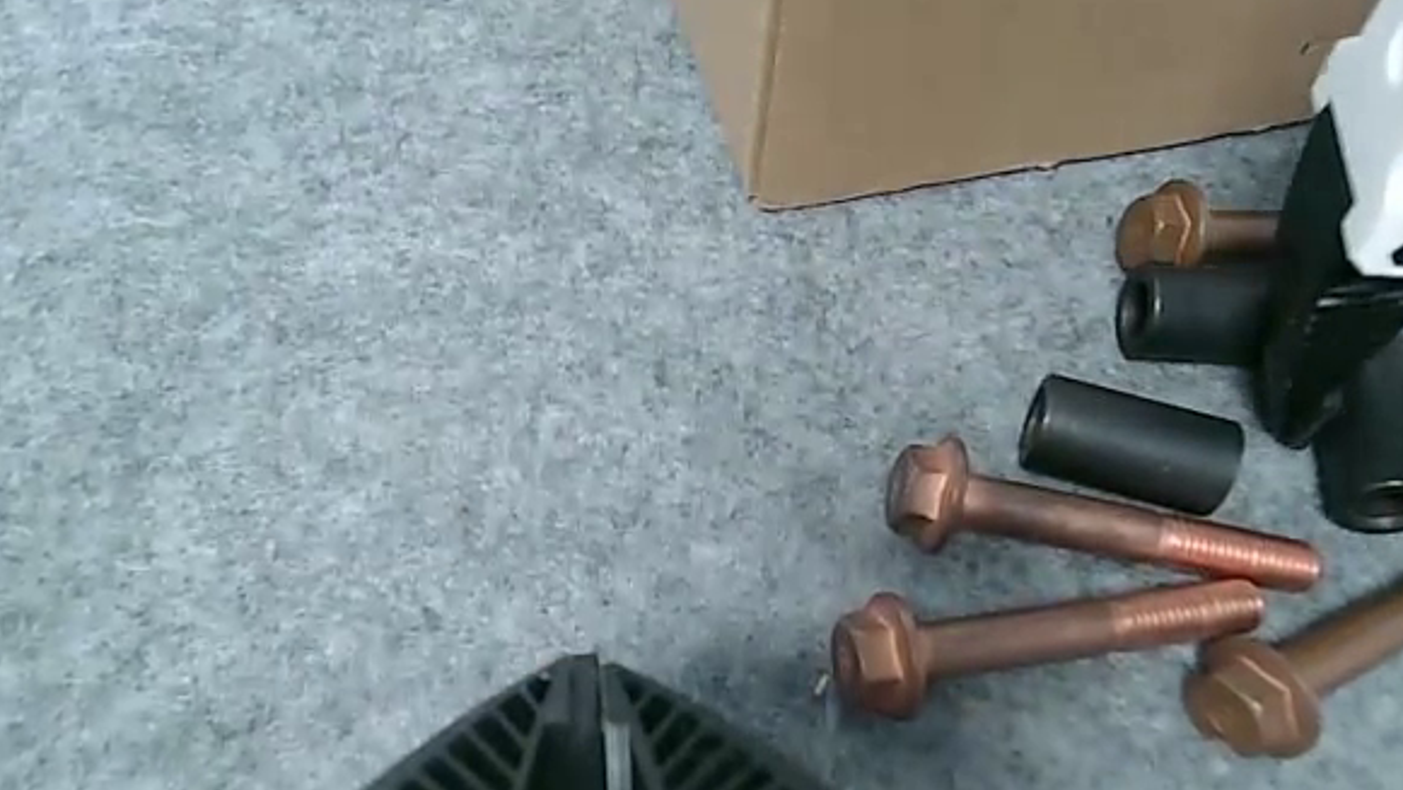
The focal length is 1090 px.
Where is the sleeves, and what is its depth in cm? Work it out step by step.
Pixel: (1131, 440)
Edge pixels: (1118, 496), (1144, 398)
Span in pixels = √((1144 - 1118)² + (496 - 398)²) = 101 px
True span ≈ 1.8 cm
Distance = focal length · true span / span in pixels = 1090 · 1.8 / 101 = 19.4 cm
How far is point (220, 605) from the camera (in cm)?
18.7
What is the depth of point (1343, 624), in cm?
18.3
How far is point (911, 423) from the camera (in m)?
0.209
